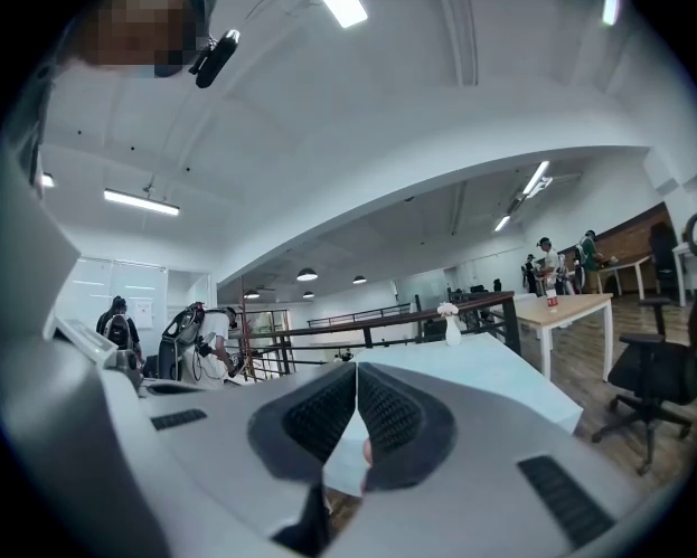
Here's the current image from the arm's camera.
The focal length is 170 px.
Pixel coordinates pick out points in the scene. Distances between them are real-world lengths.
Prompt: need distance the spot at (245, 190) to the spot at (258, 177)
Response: I'd say 44.4cm.

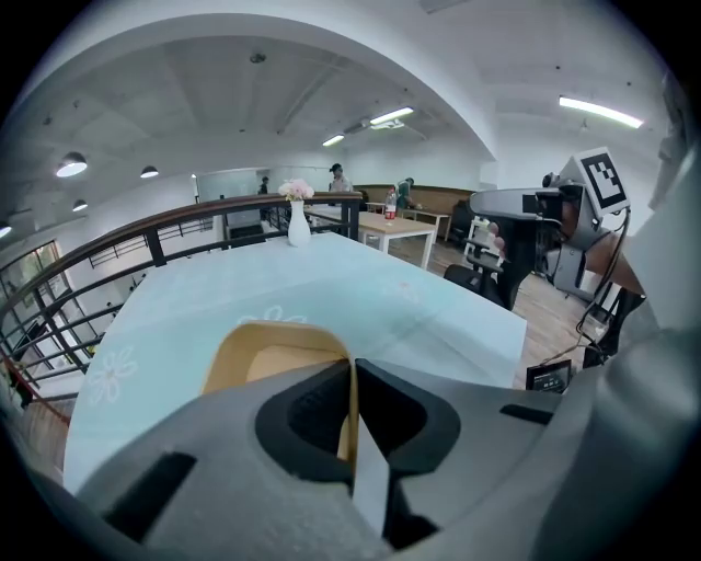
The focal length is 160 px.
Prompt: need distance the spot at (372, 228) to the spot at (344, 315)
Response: I'd say 106.5cm.

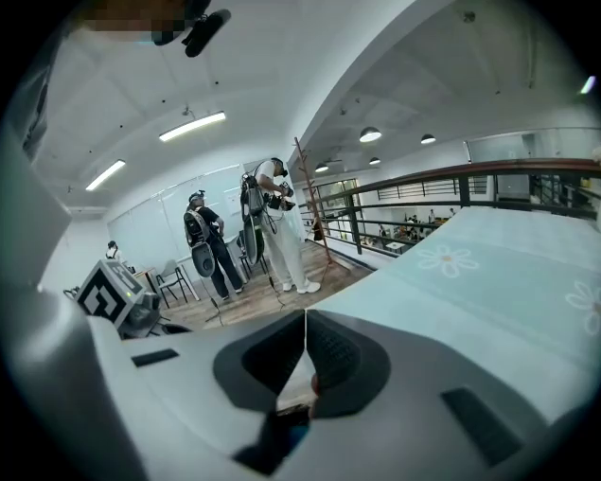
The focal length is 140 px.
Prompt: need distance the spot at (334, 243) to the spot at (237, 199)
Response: I'd say 241.7cm.

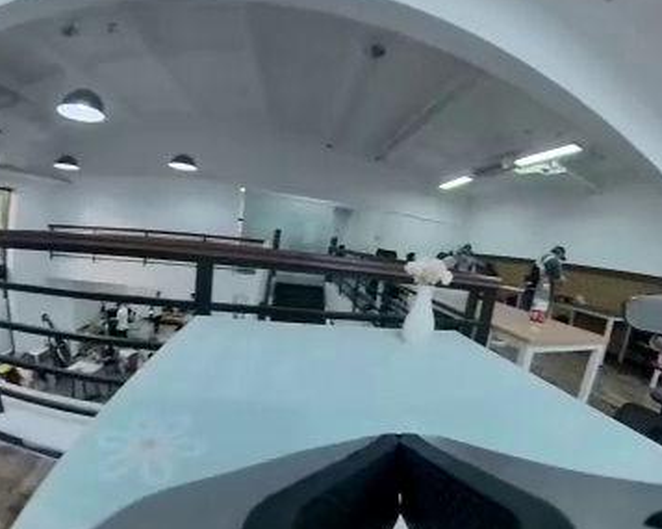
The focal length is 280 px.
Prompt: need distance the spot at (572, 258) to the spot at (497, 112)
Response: I'd say 282.1cm.

